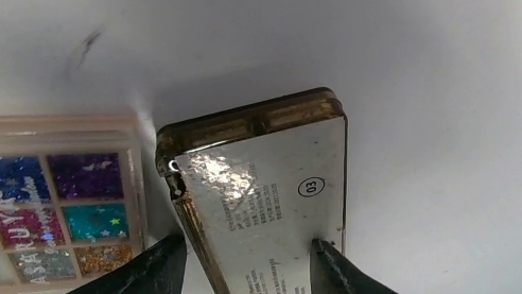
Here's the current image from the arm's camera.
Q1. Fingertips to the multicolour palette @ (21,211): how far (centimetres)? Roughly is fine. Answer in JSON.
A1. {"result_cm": 7}

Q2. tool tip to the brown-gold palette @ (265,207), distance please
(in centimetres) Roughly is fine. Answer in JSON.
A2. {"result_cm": 3}

